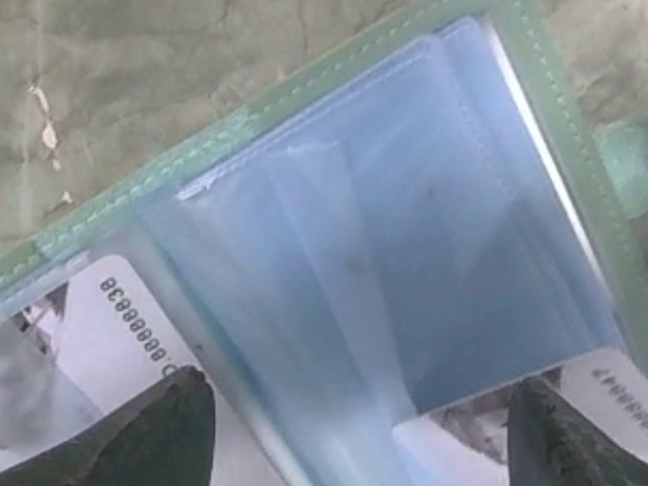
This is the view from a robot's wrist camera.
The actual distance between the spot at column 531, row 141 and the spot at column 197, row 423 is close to 85 mm.
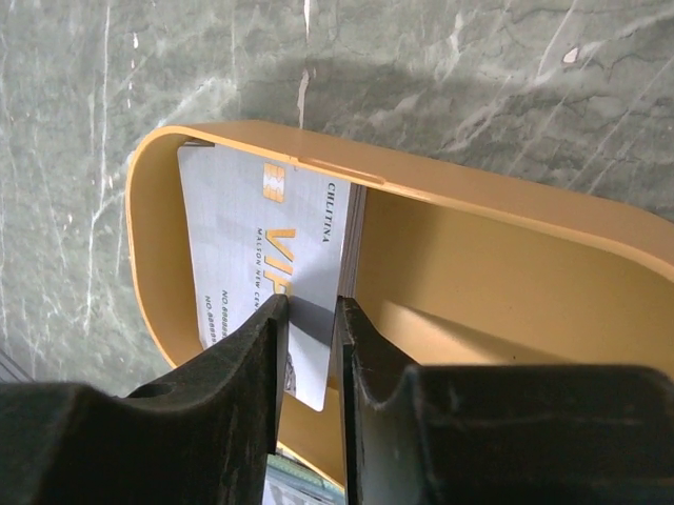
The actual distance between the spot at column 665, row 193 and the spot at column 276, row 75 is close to 127 mm.
